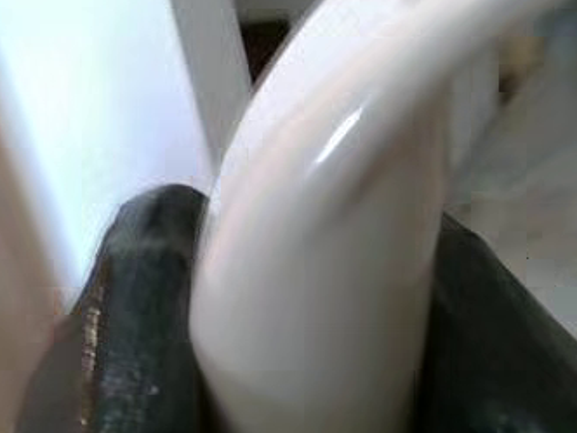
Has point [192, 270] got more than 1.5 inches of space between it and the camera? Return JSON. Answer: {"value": true}
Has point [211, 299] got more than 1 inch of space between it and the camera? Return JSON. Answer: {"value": true}
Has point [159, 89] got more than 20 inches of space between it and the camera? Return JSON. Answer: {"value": true}
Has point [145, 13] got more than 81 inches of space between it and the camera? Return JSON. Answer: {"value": false}
